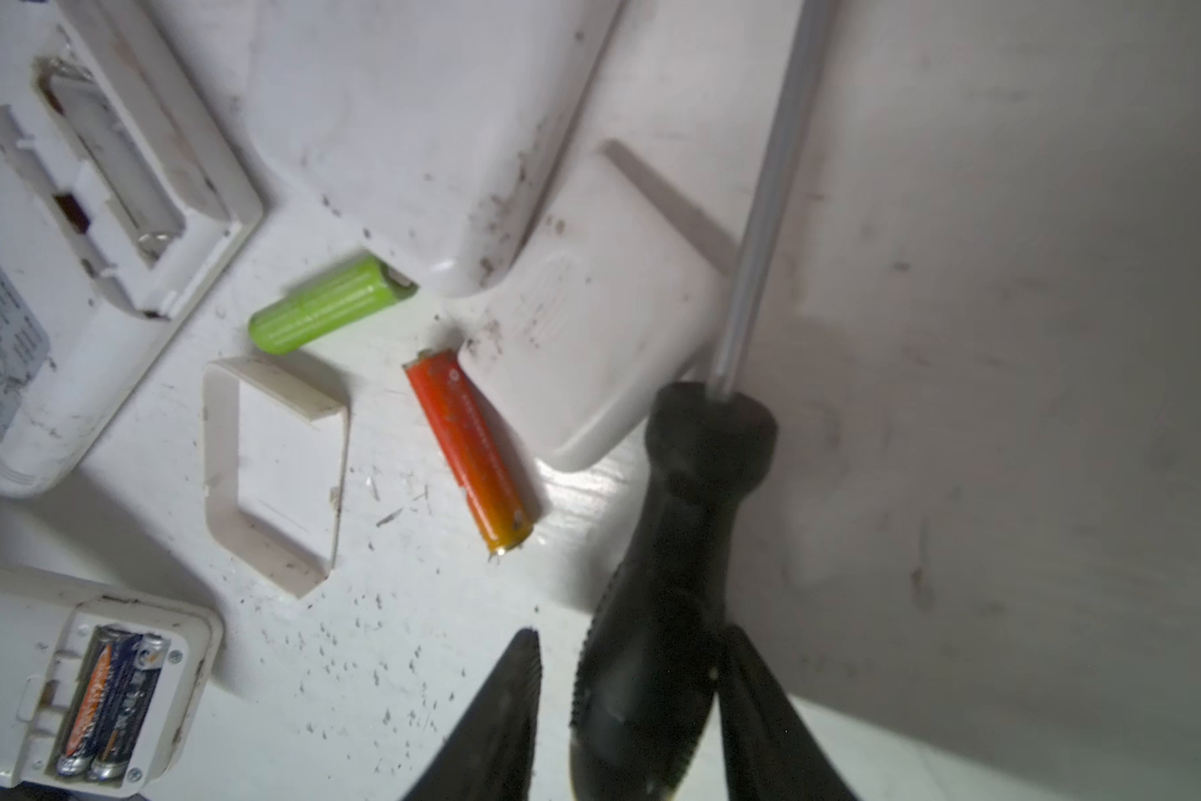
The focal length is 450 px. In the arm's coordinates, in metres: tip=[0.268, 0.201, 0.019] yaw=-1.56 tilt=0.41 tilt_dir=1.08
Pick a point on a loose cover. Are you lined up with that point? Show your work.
Loose cover: at (283, 472)
Spot straight below the gripper: (625, 650)
Gap right in the image ≈ -0.102 m
Gap up in the image ≈ 0.021 m
Image right, in the arm's axes = (cos(yaw), sin(yaw)) = (cos(-1.56), sin(-1.56)) = (0.011, -1.000)
Image up, in the arm's axes = (-sin(yaw), cos(yaw)) = (1.000, 0.011)
Move = gap right * image right + gap up * image up = -0.102 * (0.011, -1.000) + 0.021 * (1.000, 0.011) = (0.020, 0.102) m
Target = tip + move = (0.268, 0.201) + (0.020, 0.102) = (0.288, 0.303) m
Distance to move = sqrt(0.020^2 + 0.102^2) = 0.104 m
Lined up (within 0.02 m)? 0.104 >= 0.02, so no
